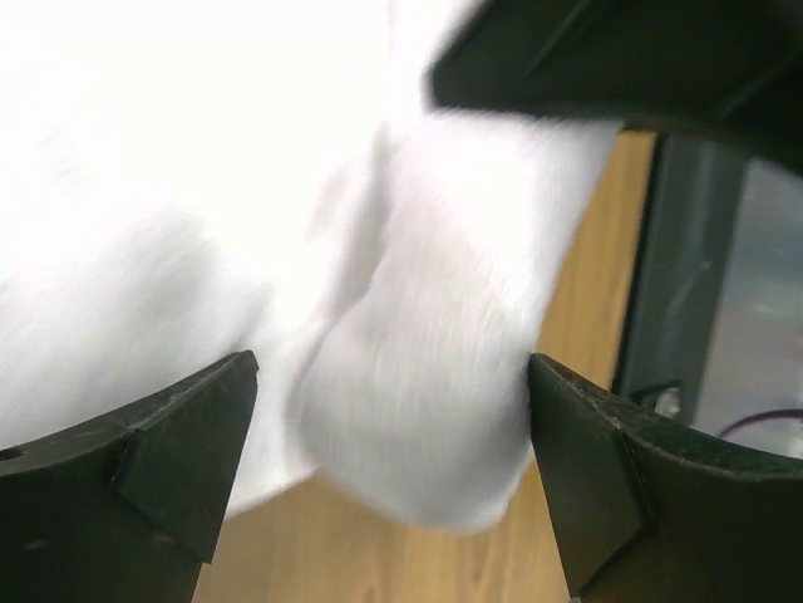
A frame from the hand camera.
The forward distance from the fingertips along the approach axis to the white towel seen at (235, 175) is 4 cm.
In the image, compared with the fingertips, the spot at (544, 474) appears lower.
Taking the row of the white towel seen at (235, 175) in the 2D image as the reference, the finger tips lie below it.
